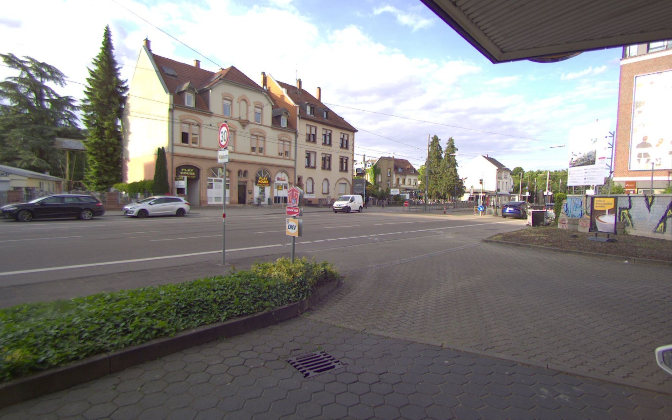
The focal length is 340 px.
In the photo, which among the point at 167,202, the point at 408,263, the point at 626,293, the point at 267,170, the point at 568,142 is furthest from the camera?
the point at 267,170

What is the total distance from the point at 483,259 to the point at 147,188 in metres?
31.2

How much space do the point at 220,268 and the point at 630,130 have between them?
39583 mm

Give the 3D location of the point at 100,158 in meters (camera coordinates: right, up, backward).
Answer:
(-27.23, 5.99, -39.44)

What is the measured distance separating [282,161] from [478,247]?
1347 inches

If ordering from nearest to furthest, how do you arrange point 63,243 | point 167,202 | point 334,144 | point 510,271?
point 510,271 < point 63,243 < point 167,202 < point 334,144

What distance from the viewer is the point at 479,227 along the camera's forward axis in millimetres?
19884

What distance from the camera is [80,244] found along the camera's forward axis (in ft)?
34.5

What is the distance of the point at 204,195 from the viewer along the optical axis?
35504 millimetres

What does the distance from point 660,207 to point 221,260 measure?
17250 mm

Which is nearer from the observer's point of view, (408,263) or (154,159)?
(408,263)

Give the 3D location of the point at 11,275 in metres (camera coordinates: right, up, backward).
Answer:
(-6.56, -1.22, -6.90)

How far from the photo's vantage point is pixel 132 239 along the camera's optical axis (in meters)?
12.0

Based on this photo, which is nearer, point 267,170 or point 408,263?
point 408,263

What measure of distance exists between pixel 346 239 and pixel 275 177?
100 feet

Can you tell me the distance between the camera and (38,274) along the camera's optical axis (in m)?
7.21

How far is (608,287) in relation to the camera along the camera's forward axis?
6.16 meters

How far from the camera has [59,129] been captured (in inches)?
2551

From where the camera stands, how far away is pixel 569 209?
19067 millimetres

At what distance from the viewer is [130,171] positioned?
1516 inches

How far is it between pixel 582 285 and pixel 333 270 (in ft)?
16.2

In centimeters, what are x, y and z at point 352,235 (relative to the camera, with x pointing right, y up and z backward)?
(61, -97, -1510)

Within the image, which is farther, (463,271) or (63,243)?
(63,243)
